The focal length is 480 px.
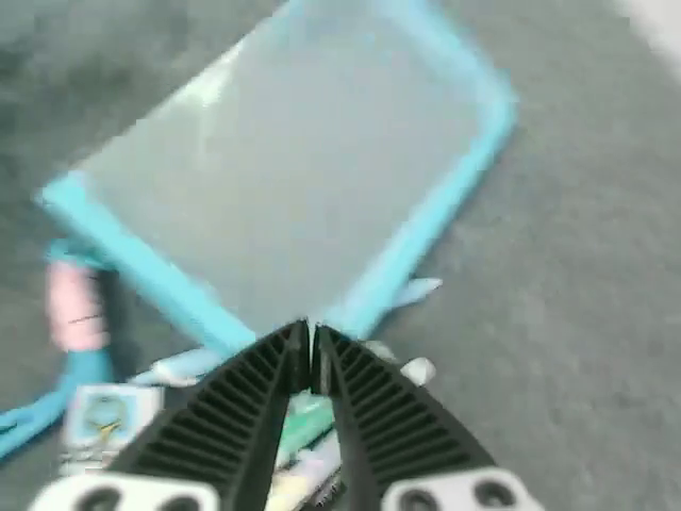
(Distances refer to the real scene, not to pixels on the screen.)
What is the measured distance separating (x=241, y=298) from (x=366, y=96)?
127 millimetres

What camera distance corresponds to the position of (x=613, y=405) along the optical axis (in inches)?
10.30

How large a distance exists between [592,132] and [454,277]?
0.147 metres

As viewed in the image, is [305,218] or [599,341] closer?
[305,218]

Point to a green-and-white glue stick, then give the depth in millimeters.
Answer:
[306, 423], 195 millimeters

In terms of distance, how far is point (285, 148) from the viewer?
23.2cm

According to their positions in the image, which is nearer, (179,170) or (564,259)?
(179,170)

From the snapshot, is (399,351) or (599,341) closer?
(399,351)

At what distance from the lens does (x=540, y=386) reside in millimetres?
249

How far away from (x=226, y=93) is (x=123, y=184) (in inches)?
2.55

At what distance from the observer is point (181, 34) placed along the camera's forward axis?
228mm

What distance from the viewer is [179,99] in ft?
0.722

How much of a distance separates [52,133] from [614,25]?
357mm

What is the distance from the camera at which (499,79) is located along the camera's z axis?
29.2cm

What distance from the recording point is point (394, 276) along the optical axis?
0.759ft

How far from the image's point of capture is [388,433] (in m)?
0.091

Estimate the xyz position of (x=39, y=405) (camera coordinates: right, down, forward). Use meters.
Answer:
(-0.113, 0.054, 0.175)

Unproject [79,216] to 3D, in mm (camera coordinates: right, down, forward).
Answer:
(-107, -15, 189)
